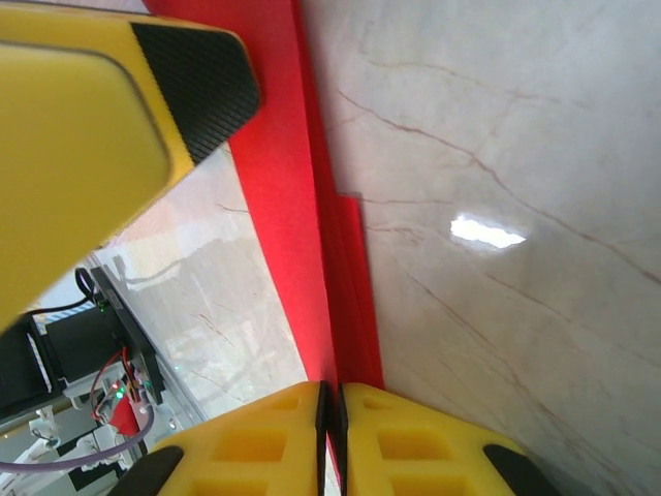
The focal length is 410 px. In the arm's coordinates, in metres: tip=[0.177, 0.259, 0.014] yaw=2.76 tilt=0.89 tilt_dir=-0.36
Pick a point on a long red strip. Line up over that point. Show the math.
Long red strip: at (308, 227)
Where the gripper would land: (332, 402)
Error right in the picture: about -0.012 m
Error up in the picture: about 0.038 m
Picture right, in the arm's axes = (cos(yaw), sin(yaw)) = (cos(2.76), sin(2.76)) = (-0.928, 0.372)
Picture up, in the arm's axes = (-sin(yaw), cos(yaw)) = (-0.372, -0.928)
Move = error right * picture right + error up * picture up = -0.012 * (-0.928, 0.372) + 0.038 * (-0.372, -0.928) = (-0.003, -0.040) m
Goal = tip + move = (0.177, 0.259) + (-0.003, -0.040) = (0.174, 0.219) m
Length of the move = sqrt((-0.003)^2 + (-0.040)^2) = 0.040 m
Lined up before the move (within 0.02 m)? 0.040 >= 0.02, so no
